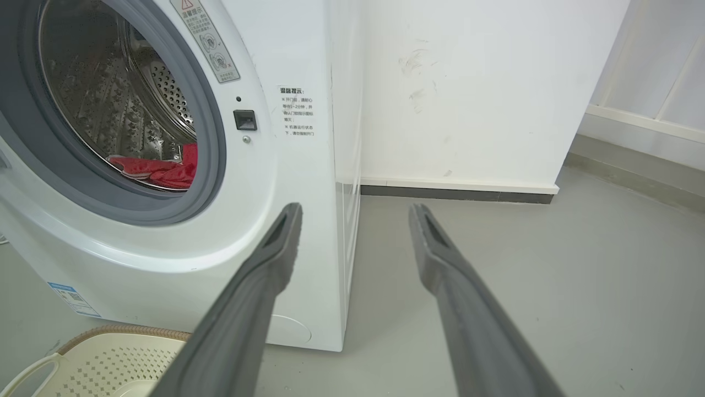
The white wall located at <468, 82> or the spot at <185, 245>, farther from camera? white wall located at <468, 82>
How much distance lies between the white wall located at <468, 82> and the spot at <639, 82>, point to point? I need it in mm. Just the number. 856
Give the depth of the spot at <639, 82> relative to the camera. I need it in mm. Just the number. 1010
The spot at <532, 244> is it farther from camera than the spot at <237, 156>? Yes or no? Yes.
